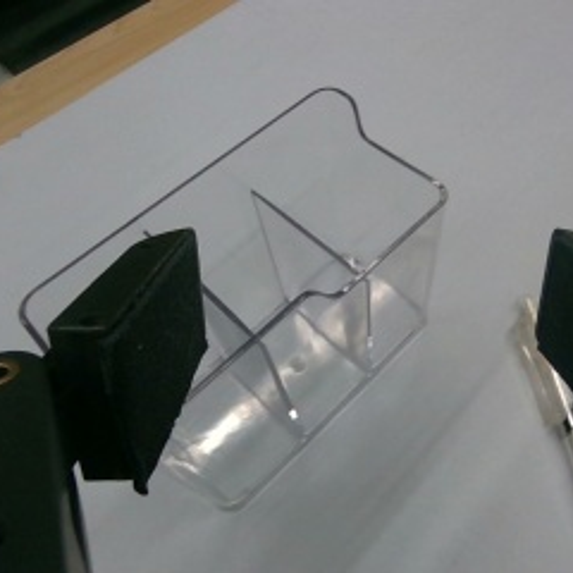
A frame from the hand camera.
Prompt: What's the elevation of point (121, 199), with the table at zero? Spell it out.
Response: zero centimetres

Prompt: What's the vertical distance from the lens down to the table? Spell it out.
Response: twenty-two centimetres

